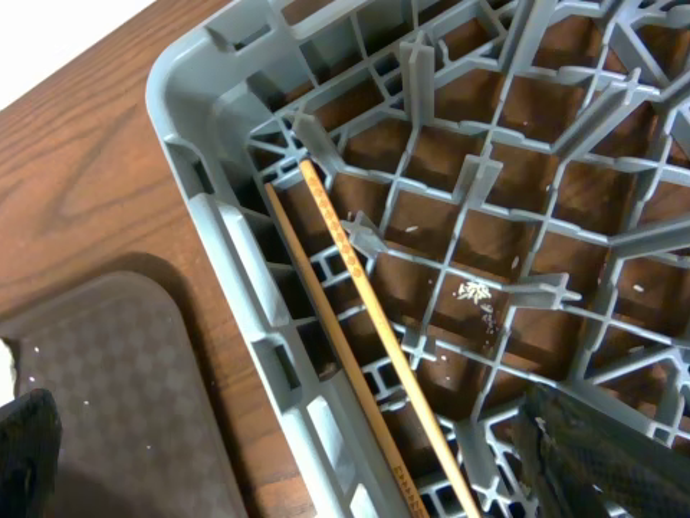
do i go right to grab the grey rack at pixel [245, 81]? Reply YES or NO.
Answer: NO.
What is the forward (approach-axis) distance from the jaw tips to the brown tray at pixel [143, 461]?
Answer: 14.8 cm.
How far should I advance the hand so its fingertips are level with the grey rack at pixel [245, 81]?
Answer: 18.4 cm.
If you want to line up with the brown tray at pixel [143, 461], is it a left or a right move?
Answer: Left.
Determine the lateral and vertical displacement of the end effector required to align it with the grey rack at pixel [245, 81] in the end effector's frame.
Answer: 1.9 cm left; 5.4 cm up.
